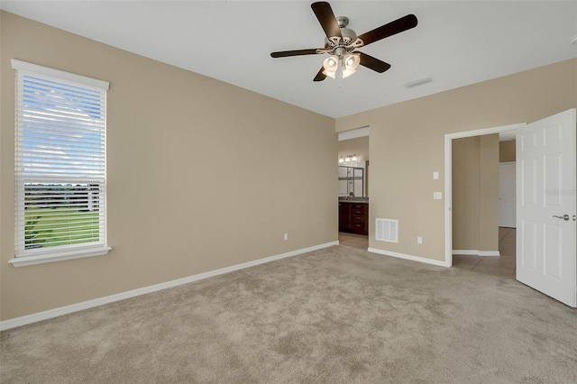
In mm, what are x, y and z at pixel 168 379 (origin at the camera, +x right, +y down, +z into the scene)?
(-796, 1243, 1625)

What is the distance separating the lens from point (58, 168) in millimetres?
2453

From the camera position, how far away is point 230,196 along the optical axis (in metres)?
3.78

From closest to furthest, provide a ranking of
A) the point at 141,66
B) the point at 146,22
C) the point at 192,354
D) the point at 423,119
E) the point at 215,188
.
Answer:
the point at 192,354 < the point at 146,22 < the point at 141,66 < the point at 215,188 < the point at 423,119

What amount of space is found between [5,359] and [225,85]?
361 cm

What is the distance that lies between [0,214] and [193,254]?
1857mm

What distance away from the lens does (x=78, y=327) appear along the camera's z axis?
2244mm

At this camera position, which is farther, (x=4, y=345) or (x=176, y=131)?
(x=176, y=131)

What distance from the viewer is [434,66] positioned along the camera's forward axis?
320 centimetres

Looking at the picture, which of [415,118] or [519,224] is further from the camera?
[415,118]

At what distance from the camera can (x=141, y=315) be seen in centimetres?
245

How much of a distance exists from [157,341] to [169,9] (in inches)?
113

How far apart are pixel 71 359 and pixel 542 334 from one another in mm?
3797

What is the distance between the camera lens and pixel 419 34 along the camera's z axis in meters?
2.54

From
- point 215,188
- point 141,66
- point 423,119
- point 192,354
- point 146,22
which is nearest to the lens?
point 192,354

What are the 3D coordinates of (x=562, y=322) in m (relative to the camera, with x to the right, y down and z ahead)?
(2.57, 1.22, 2.31)

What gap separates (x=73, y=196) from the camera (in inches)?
100

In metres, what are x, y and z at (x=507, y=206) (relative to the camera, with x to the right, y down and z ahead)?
(7.10, 0.48, 7.98)

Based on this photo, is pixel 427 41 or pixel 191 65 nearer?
pixel 427 41

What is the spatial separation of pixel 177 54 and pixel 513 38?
372cm

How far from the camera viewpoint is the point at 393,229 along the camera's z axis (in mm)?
4652

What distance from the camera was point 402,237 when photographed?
4.52 metres

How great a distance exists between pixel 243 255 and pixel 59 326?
219 centimetres
